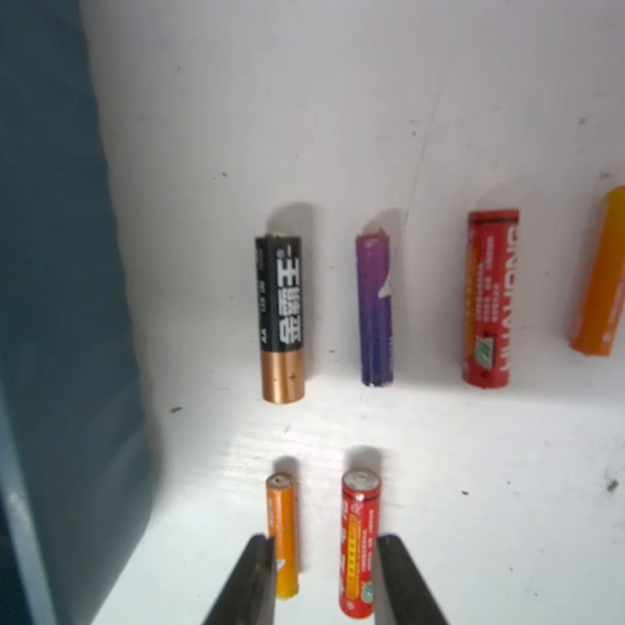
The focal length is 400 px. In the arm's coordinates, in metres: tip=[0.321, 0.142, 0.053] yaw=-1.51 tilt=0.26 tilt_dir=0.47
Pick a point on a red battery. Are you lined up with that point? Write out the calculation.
Red battery: at (358, 543)
Where the gripper would land: (330, 455)
Gap right in the image ≈ 0.011 m
Gap up in the image ≈ -0.024 m
Image right, in the arm's axes = (cos(yaw), sin(yaw)) = (cos(-1.51), sin(-1.51)) = (0.061, -0.998)
Image up, in the arm's axes = (-sin(yaw), cos(yaw)) = (0.998, 0.061)
Move = gap right × image right + gap up × image up = 0.011 × (0.061, -0.998) + (-0.024) × (0.998, 0.061) = (-0.023, -0.012) m
New position = tip + move = (0.321, 0.142) + (-0.023, -0.012) = (0.298, 0.130) m
Length of the move = √((-0.023)² + (-0.012)²) = 0.026 m
Lined up (within 0.02 m)? 0.026 ≥ 0.02, so no
